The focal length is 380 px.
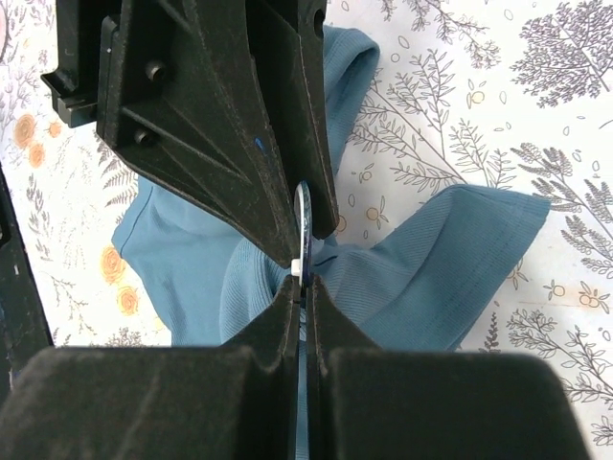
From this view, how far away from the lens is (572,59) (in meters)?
0.212

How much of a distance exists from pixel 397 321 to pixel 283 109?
6.08 inches

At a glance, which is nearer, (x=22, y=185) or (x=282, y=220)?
(x=282, y=220)

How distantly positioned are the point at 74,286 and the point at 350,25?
1.153 feet

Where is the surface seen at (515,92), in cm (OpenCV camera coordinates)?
(12.5, -8.5, 22.3)

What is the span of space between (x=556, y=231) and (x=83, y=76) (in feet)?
0.773

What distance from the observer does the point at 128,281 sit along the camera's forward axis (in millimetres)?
345

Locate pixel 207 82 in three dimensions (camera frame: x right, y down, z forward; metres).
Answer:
(-0.031, -0.047, 0.117)

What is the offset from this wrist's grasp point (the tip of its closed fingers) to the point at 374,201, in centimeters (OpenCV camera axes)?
(4.7, -4.1, 10.5)

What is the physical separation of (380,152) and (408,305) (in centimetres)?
10.2

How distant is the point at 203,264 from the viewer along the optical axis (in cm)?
30.3

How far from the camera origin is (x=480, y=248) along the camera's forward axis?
0.220 meters

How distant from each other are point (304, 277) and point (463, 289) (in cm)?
12.9

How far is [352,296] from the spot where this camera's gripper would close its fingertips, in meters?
0.069

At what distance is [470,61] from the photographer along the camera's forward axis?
9.22 inches

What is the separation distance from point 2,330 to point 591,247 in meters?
0.557

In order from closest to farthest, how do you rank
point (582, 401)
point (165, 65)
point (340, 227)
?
point (165, 65)
point (582, 401)
point (340, 227)

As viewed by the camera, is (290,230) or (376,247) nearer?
(290,230)

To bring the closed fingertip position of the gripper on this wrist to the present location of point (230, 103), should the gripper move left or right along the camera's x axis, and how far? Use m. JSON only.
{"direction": "left", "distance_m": 0.020}

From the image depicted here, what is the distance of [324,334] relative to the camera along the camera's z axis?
8.7cm

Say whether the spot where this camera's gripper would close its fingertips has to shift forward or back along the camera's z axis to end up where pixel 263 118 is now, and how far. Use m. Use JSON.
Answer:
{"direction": "back", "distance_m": 0.033}

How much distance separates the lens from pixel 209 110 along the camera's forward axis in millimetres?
123

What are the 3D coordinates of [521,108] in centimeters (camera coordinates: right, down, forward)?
(12.7, -7.4, 22.1)

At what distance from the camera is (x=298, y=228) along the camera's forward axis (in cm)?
13.8

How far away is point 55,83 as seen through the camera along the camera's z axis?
0.400 ft

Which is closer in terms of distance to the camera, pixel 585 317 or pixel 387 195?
pixel 585 317

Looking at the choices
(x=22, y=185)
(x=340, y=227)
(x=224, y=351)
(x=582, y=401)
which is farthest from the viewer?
(x=22, y=185)
